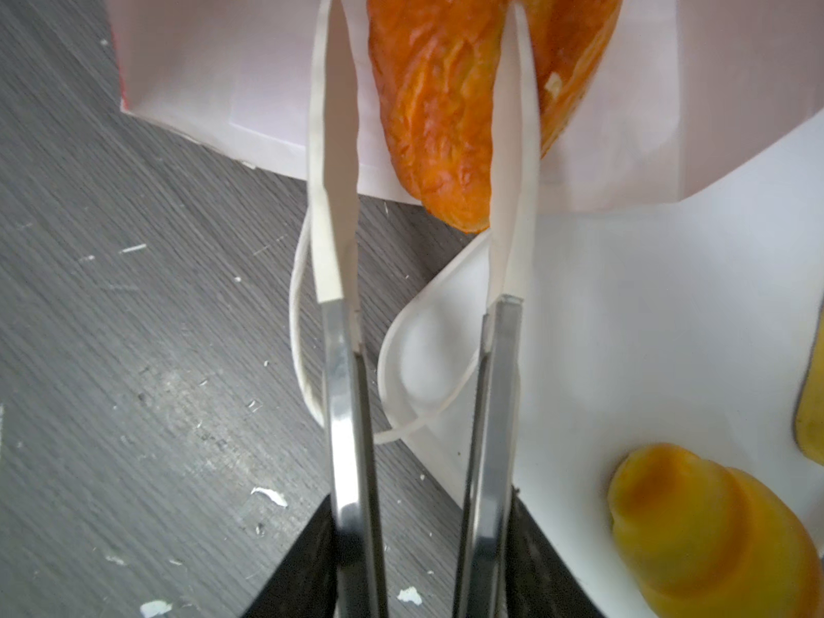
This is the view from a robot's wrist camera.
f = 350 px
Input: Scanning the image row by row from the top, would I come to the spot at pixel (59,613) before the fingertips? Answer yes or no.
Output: No.
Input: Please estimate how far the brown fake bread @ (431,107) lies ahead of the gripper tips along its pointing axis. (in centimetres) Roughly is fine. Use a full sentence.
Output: Projected onto the approach axis, the distance from the fingertips to the brown fake bread @ (431,107) comes to 7cm.
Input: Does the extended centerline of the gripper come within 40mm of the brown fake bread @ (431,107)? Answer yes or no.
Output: no
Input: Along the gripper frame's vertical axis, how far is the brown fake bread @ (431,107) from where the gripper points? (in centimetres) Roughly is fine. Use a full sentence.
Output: The up/down move of the end effector in its own frame that lines it up with the brown fake bread @ (431,107) is 9cm up.
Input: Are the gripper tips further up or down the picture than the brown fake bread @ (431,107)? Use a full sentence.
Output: The gripper tips are further down in the picture.
